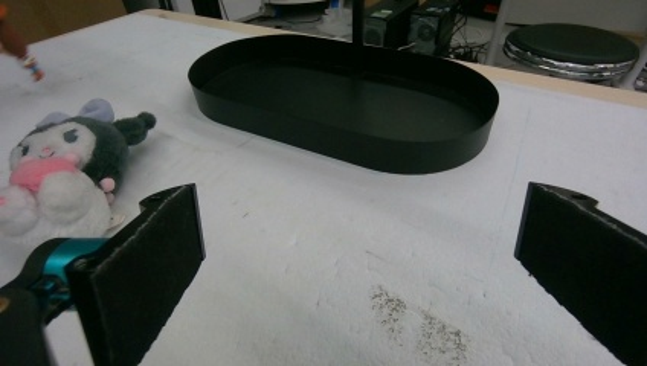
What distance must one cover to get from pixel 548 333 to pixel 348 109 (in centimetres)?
23.1

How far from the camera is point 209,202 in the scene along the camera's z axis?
0.764ft

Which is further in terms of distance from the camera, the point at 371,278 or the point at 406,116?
the point at 406,116

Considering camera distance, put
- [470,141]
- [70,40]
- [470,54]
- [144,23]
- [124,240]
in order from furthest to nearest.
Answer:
[470,54] > [144,23] > [70,40] > [470,141] > [124,240]

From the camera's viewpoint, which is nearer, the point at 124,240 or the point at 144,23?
the point at 124,240

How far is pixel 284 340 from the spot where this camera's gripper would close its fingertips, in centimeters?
8.9

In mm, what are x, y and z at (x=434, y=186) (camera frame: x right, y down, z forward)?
(78, 3, 234)

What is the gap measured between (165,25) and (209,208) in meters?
0.464

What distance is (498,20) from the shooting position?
1.493 meters

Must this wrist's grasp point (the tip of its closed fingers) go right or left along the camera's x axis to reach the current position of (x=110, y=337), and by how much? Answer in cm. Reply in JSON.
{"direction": "left", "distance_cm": 4.6}

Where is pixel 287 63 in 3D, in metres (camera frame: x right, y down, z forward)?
(-0.042, -0.143, 0.397)

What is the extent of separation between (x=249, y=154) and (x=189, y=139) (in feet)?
0.208

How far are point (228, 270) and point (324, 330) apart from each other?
65 mm

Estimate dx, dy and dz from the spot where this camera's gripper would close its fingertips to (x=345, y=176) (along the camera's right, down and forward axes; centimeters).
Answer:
(0.8, -1.1, 13.4)

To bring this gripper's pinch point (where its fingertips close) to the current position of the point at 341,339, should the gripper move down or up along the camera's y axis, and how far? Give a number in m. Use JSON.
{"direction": "down", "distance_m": 0.069}

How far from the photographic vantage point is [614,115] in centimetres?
29.2

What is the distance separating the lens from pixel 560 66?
0.842m

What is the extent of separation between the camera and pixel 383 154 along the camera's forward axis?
0.238 m

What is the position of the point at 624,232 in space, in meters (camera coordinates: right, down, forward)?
(0.056, 0.009, 0.061)

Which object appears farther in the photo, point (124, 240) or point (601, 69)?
point (601, 69)

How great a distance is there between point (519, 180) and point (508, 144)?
0.149 feet

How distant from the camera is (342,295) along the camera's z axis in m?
0.176

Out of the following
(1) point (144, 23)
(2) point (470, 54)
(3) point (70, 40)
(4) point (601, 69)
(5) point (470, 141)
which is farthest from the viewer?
(2) point (470, 54)

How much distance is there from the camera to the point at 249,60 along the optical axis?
0.397 meters

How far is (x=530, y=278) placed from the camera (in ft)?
0.583

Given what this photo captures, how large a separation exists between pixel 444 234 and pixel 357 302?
0.071 metres

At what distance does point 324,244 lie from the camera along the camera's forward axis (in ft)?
0.660
